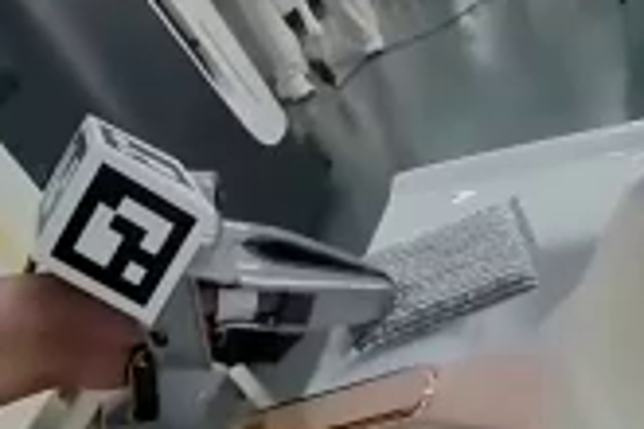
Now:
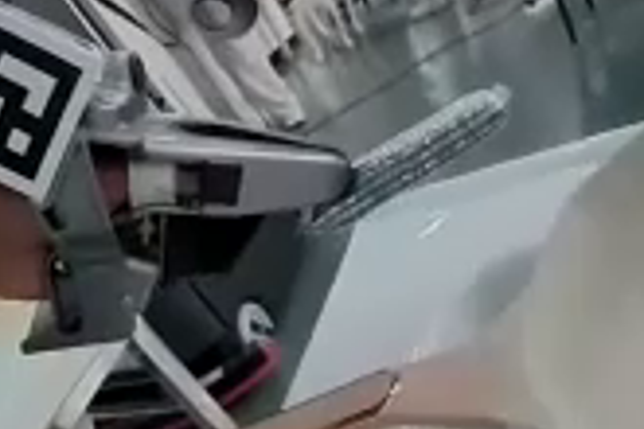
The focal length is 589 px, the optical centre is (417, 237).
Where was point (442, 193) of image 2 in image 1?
[487, 164]
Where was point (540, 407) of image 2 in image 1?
out of view
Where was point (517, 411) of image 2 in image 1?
out of view
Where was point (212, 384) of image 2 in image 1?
hidden
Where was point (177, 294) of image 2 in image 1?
hidden
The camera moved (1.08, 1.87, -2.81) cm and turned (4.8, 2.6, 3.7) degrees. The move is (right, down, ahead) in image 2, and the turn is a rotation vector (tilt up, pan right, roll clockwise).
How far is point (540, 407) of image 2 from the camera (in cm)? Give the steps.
Same point in image 1: out of view, so can't triangulate
Depth by eye ≈ 25.7 cm
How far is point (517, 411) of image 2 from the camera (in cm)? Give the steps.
Same point in image 1: out of view, so can't triangulate
Depth by eye ≈ 26.2 cm
